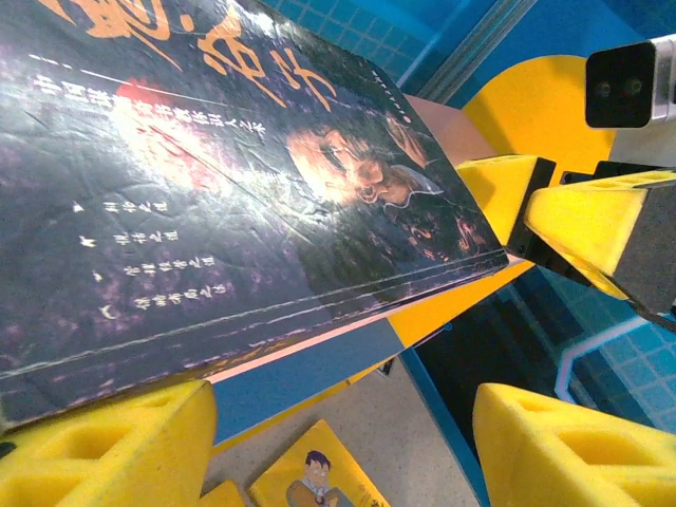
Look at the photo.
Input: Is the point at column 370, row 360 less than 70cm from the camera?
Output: yes
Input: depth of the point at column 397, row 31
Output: It's roughly 62.1cm from the lens.
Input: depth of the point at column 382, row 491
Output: It's about 60.5cm away.
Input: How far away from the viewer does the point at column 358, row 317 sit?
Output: Around 12.4cm.
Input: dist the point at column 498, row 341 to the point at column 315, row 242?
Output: Best guess: 69.0cm.
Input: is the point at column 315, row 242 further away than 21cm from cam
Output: no
